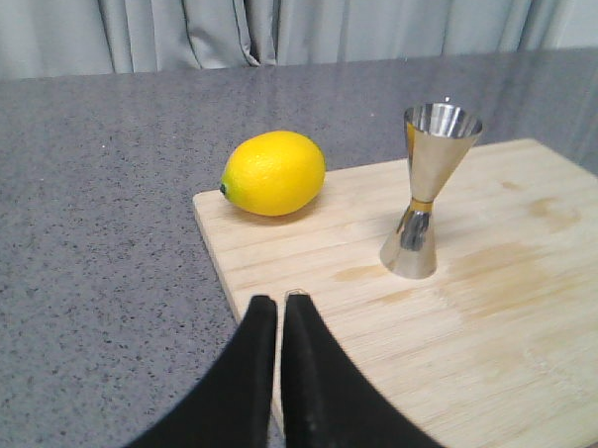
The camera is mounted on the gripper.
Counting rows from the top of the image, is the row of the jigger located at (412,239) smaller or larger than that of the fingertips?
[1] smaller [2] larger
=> 1
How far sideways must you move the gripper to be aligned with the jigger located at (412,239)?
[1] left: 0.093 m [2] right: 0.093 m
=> 2
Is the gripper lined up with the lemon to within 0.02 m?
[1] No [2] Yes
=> 1
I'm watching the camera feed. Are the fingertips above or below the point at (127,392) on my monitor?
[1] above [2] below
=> 1
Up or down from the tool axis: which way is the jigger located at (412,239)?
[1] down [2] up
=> 1
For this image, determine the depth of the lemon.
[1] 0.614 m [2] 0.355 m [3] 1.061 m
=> 2
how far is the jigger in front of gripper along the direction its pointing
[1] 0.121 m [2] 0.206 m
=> 2
